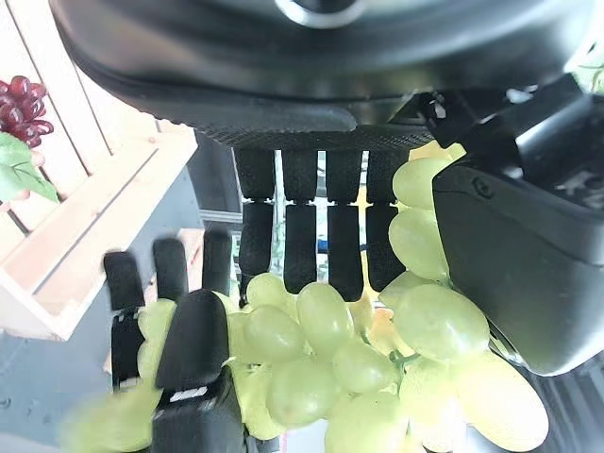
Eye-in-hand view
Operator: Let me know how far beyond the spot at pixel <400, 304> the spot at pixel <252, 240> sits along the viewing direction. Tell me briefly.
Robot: The spot at pixel <252, 240> sits 51 millimetres further back.
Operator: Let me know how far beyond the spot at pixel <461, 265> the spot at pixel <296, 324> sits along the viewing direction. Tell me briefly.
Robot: The spot at pixel <296, 324> sits 31 millimetres further back.
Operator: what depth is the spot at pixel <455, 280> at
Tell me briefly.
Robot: It's about 84 millimetres away.
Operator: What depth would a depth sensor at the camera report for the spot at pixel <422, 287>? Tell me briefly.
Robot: It's about 89 millimetres away.
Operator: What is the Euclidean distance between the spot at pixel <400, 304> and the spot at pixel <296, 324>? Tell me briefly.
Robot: roughly 40 millimetres
